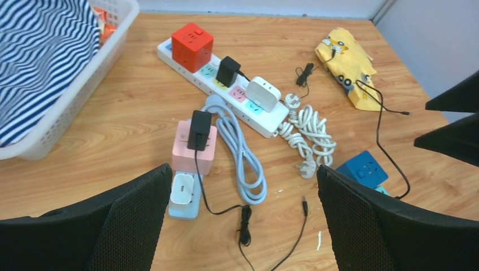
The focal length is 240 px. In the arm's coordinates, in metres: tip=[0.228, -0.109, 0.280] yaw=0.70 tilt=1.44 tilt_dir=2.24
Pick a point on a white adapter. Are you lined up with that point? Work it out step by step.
White adapter: pixel (263, 93)
Where the gripper would land if lowered straight down: (198, 241)
Gap right in the picture ≈ 0.084 m
Gap up in the picture ≈ 0.252 m
Picture right, in the arm's axes = (cos(yaw), sin(yaw)) = (cos(0.70), sin(0.70)) = (0.765, 0.644)
Picture up, in the arm's axes = (-sin(yaw), cos(yaw)) = (-0.644, 0.765)
Move = gap right × picture right + gap up × picture up = 0.084 × (0.765, 0.644) + 0.252 × (-0.644, 0.765) = (-0.098, 0.247) m
Goal = tip + move = (0.228, -0.109) + (-0.098, 0.247) = (0.130, 0.138) m
Length of the move = √((-0.098)² + 0.247²) = 0.266 m
Lined up (within 0.02 m)? 0.266 ≥ 0.02, so no
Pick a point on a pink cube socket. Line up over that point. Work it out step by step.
Pink cube socket: pixel (183, 165)
Where the gripper would land if lowered straight down: (198, 241)
Gap right in the picture ≈ -0.039 m
Gap up in the picture ≈ 0.097 m
Picture right, in the arm's axes = (cos(yaw), sin(yaw)) = (cos(0.70), sin(0.70)) = (0.765, 0.644)
Picture up, in the arm's axes = (-sin(yaw), cos(yaw)) = (-0.644, 0.765)
Move = gap right × picture right + gap up × picture up = -0.039 × (0.765, 0.644) + 0.097 × (-0.644, 0.765) = (-0.092, 0.049) m
Goal = tip + move = (0.228, -0.109) + (-0.092, 0.049) = (0.136, -0.060) m
Length of the move = √((-0.092)² + 0.049²) = 0.104 m
Lined up before moving (within 0.02 m)? 0.104 ≥ 0.02, so no
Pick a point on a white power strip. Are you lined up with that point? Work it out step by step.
White power strip: pixel (263, 121)
Where the gripper would land if lowered straight down: (198, 241)
Gap right in the picture ≈ 0.098 m
Gap up in the picture ≈ 0.222 m
Picture right, in the arm's axes = (cos(yaw), sin(yaw)) = (cos(0.70), sin(0.70)) = (0.765, 0.644)
Picture up, in the arm's axes = (-sin(yaw), cos(yaw)) = (-0.644, 0.765)
Move = gap right × picture right + gap up × picture up = 0.098 × (0.765, 0.644) + 0.222 × (-0.644, 0.765) = (-0.068, 0.233) m
Goal = tip + move = (0.228, -0.109) + (-0.068, 0.233) = (0.160, 0.124) m
Length of the move = √((-0.068)² + 0.233²) = 0.243 m
Lined up (within 0.02 m)? 0.243 ≥ 0.02, so no
